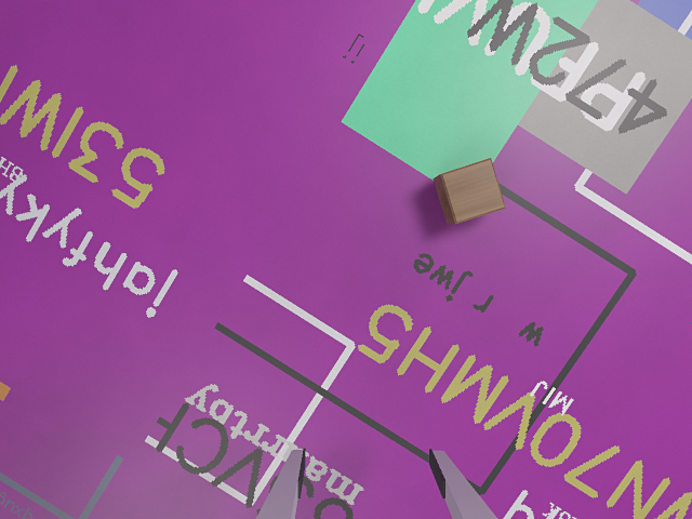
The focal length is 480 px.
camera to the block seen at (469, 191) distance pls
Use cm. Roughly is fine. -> I'd estimate 18 centimeters.
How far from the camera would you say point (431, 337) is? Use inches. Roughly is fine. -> Point (431, 337) sits about 8 inches away.
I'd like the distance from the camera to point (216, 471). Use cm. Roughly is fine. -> Roughly 22 centimeters.
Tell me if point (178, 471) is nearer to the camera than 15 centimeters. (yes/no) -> No.
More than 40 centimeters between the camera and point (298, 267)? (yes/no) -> No.
